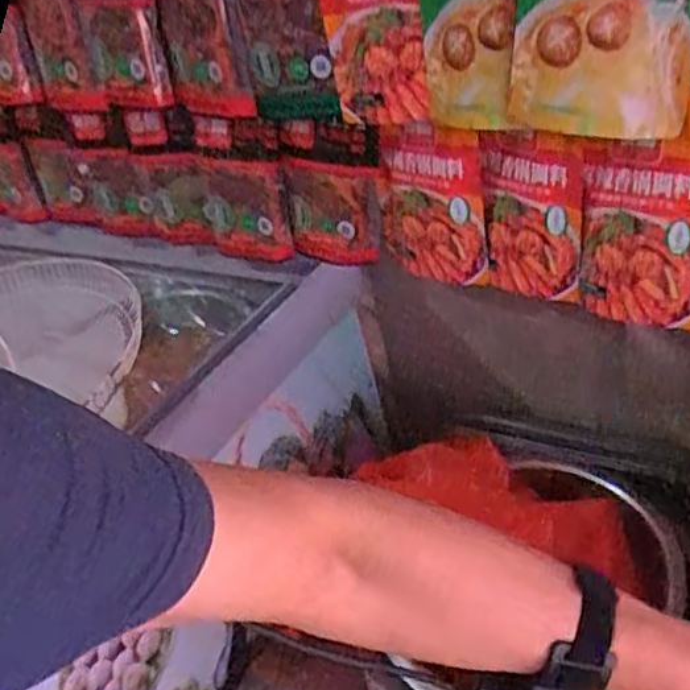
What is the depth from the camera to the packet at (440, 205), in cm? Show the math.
Edge pixels: (428, 125), (441, 282)
Real size parallel to the image plane ≈ 21.5 cm
Apparent size = √((441 − 428)² + (282 − 125)²) = 158 px
Focal length ≈ 800 px
Depth = focal length × real size / apparent size = 800 × 21.5 / 158 = 108.9 cm
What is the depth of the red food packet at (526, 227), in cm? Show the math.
Edge pixels: (532, 132), (532, 297)
Real size parallel to the image plane ≈ 21.0 cm
Apparent size = 297 − 132 = 165 px
Depth = focal length × real size / apparent size = 800 × 21.0 / 165 = 101.8 cm
